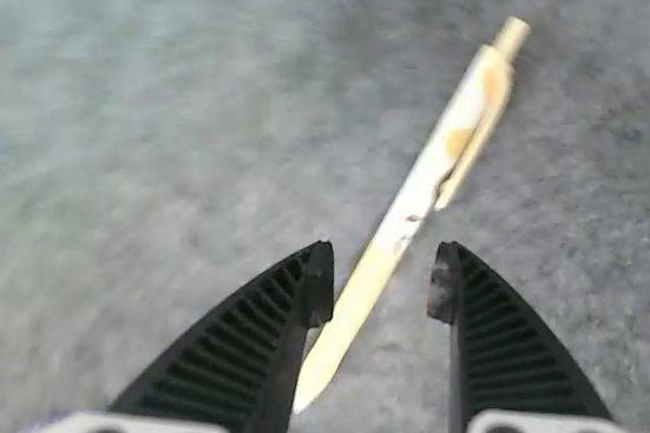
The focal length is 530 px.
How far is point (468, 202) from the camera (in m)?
0.17
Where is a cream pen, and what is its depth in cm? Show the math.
Pixel: (445, 166)
Opposite edges: (306, 406), (524, 21)
Apparent size = √((524 - 306)² + (406 - 21)²) = 442 px
True size ≈ 15.2 cm
Distance = focal length × true size / apparent size = 530 × 15.2 / 442 = 18.2 cm
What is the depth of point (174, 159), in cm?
19.2
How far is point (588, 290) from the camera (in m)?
0.17
